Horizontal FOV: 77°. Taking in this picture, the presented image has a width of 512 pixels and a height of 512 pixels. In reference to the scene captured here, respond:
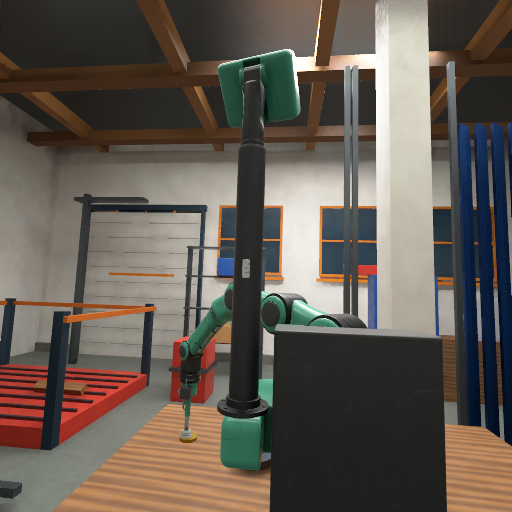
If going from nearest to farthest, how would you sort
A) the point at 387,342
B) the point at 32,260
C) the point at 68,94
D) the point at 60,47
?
the point at 387,342
the point at 60,47
the point at 68,94
the point at 32,260

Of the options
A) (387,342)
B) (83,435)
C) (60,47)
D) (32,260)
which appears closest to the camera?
(387,342)

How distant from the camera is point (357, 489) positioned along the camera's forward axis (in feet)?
1.500

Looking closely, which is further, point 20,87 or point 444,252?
point 444,252

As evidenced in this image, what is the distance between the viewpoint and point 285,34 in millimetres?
4363

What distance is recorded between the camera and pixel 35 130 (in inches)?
269.52

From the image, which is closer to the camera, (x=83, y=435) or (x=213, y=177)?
(x=83, y=435)

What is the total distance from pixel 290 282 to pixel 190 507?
570.6 cm

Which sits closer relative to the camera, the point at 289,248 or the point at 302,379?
the point at 302,379

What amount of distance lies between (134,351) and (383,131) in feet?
20.007

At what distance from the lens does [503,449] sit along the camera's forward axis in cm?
140.9

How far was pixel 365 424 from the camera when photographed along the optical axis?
1.527 ft

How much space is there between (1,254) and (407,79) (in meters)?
7.118

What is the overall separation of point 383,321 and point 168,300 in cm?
488.7

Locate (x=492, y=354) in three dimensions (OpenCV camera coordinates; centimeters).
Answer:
(198.2, 82.6, 270.9)

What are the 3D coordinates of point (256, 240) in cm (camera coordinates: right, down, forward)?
(0.1, -2.7, 57.1)

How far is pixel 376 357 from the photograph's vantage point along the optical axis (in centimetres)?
47.3

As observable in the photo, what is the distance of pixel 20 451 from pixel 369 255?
19.351 ft

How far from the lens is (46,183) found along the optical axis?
7.185 m

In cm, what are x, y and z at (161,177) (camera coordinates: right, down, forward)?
(-208.8, -173.4, 714.2)

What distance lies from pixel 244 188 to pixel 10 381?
506.0cm

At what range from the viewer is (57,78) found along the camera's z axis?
4.594 m

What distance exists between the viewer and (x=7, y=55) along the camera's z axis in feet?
16.231
